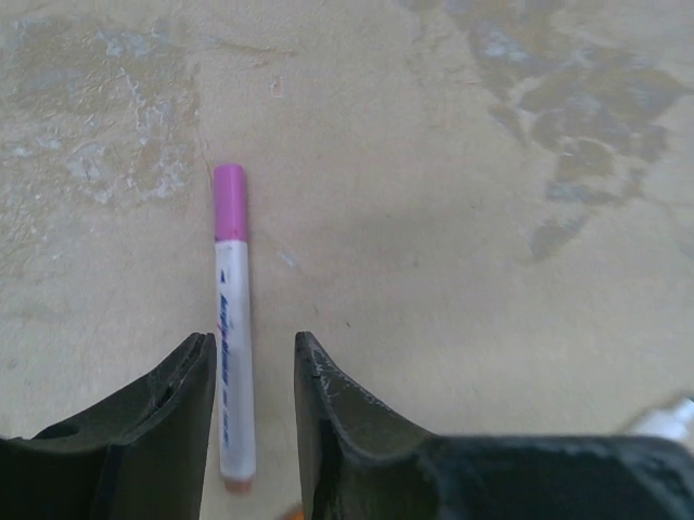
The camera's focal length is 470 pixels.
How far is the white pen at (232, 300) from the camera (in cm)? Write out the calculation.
Physical size ≈ 12.4 cm
Edges: (228, 164), (239, 492)
Size in the image = √((239 − 228)² + (492 − 164)²) = 328 px
Distance = focal length × physical size ÷ size in the image = 470 × 12.4 ÷ 328 = 17.8 cm
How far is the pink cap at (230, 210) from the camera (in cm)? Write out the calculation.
Physical size ≈ 3.0 cm
Edges: (229, 164), (231, 239)
Size in the image = √((231 − 229)² + (239 − 164)²) = 75 px
Distance = focal length × physical size ÷ size in the image = 470 × 3.0 ÷ 75 = 18.8 cm
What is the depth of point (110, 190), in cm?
18.4
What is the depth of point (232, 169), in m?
0.182
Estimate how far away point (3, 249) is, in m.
0.177
